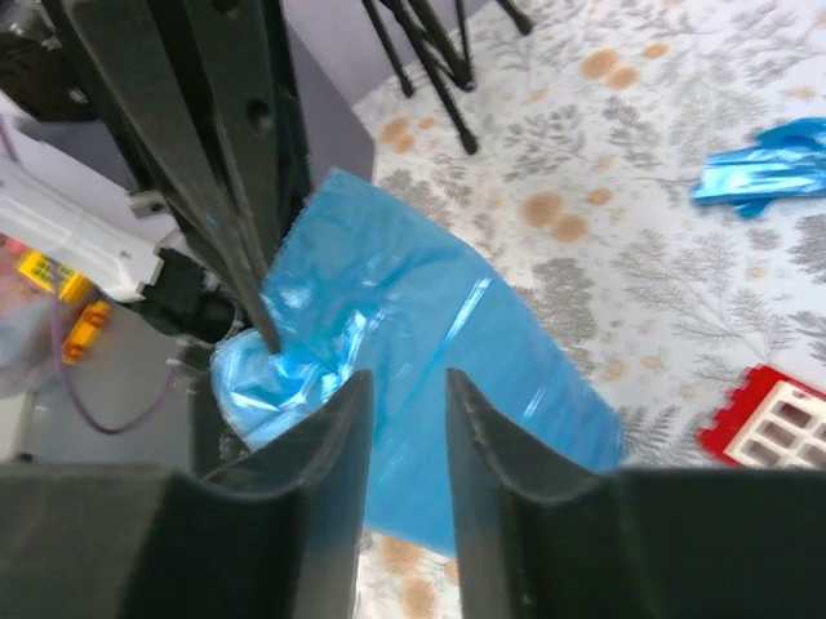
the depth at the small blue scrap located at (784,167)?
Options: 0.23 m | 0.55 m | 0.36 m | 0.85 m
0.36 m
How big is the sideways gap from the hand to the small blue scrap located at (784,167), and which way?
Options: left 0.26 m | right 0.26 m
right 0.26 m
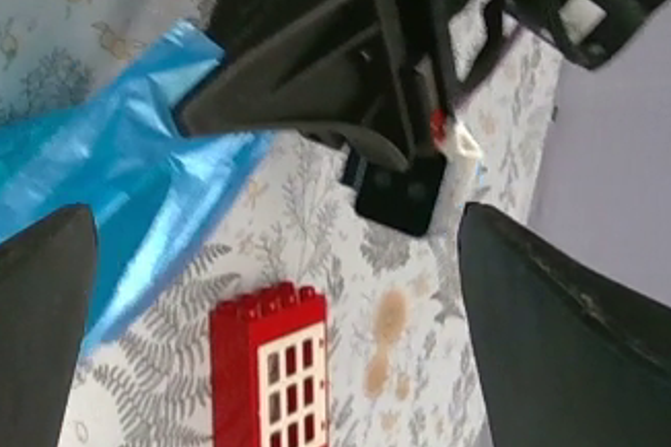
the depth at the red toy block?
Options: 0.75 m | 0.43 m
0.43 m
